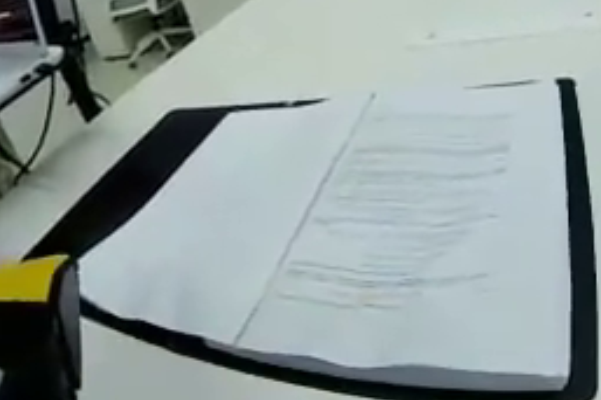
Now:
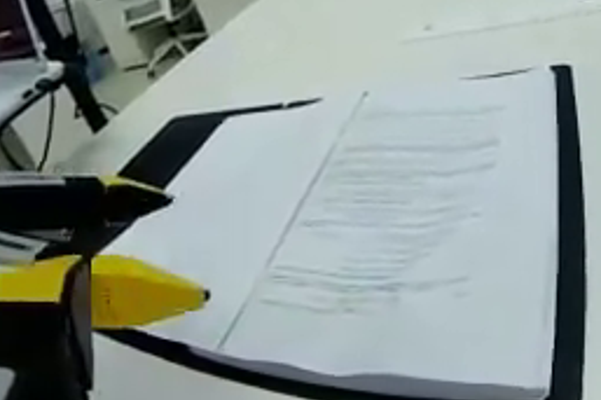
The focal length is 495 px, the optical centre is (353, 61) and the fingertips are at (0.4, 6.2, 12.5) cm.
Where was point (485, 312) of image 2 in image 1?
[503, 307]
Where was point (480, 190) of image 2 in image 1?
[493, 193]
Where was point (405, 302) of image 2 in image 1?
[426, 298]
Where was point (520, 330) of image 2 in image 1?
[537, 325]
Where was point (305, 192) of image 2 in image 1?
[316, 190]
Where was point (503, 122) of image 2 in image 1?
[512, 130]
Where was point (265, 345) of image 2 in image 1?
[285, 338]
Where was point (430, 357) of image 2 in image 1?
[451, 349]
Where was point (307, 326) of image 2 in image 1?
[328, 320]
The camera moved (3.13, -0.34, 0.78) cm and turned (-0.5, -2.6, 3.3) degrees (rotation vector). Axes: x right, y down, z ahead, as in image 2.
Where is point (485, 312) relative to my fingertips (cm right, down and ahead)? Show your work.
In image 1: (503, 307)
Lens distortion: too large to triangulate
Estimated depth ~ 22.2 cm
Right of the camera ~ 6.7 cm
Down from the camera ~ 12.7 cm
From the fingertips = (right, down, depth) - fingertips = (6.7, 12.7, 22.2) - (0.4, 6.2, 12.5) = (6.3, 6.5, 9.7) cm
Between the fingers? no
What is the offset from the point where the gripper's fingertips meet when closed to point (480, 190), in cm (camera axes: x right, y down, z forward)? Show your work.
In image 1: (493, 193)
Lens distortion: small
Without the rotation = (493, 193) rotated by (0.5, 2.6, -3.3) degrees = (525, 181)
Parallax in x = 525 - 480 = 45 px
Pixels from centre = 525 - 353 = 172 px
Depth = (focal length * move right - pixels from centre * move ahead) / parallax = (495 * 3.13 - 172 * 0.78) / 45 = (1549.35 - 134.16) / 45 = 1415.19 / 45 = 31.4 cm
Right of the camera ~ 8.4 cm
Down from the camera ~ 8.5 cm
From the fingertips = (right, down, depth) - fingertips = (8.4, 8.5, 31.4) - (0.4, 6.2, 12.5) = (8.0, 2.3, 18.9) cm
Between the fingers? no
